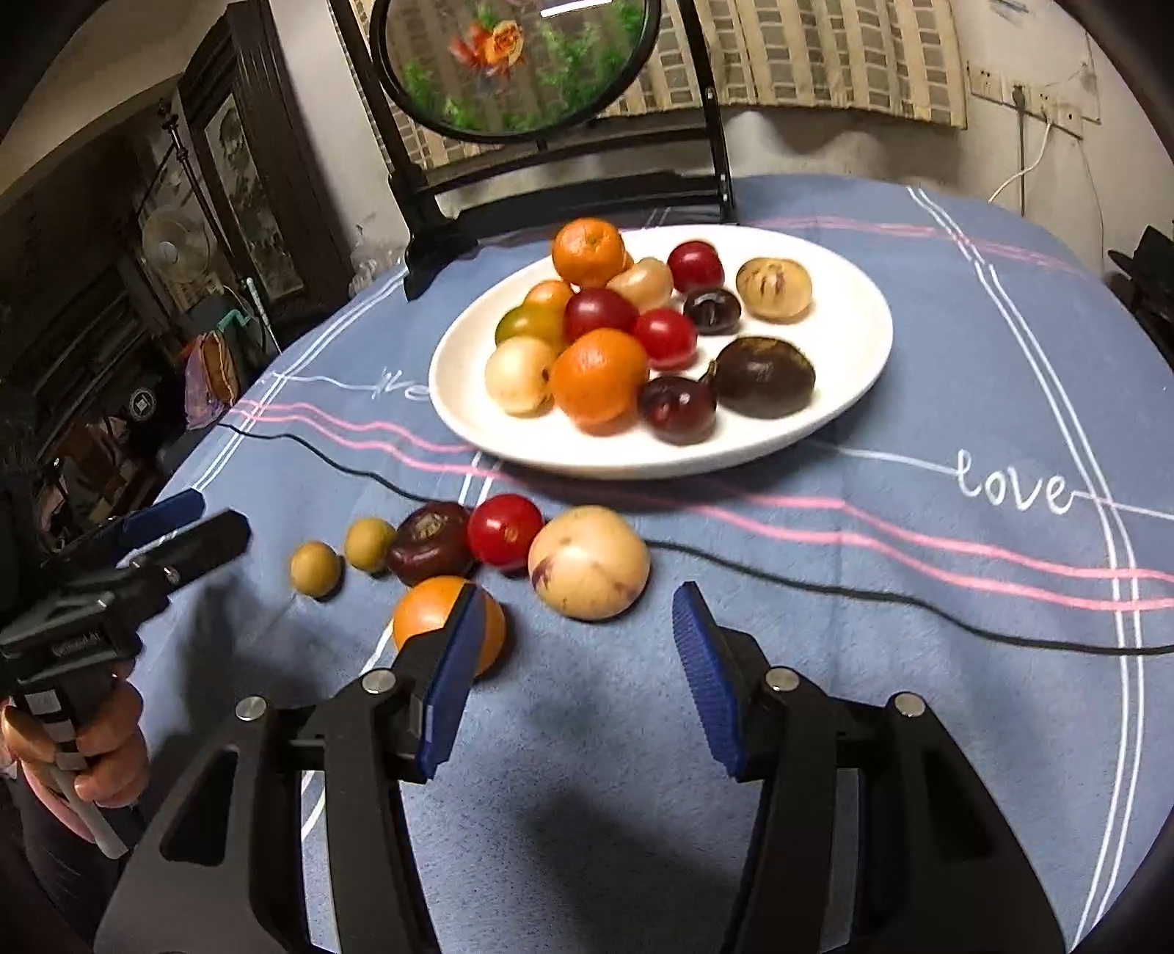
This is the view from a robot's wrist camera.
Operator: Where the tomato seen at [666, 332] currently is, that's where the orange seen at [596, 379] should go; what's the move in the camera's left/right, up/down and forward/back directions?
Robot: right: 3.5 cm; up: 3.0 cm; forward: 2.8 cm
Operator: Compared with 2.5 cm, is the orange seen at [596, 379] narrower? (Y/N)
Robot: N
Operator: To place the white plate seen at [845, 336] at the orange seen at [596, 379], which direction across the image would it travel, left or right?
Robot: left
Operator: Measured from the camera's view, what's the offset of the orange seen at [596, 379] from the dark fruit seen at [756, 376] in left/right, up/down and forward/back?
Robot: left: 6.5 cm; down: 0.1 cm; forward: 1.0 cm
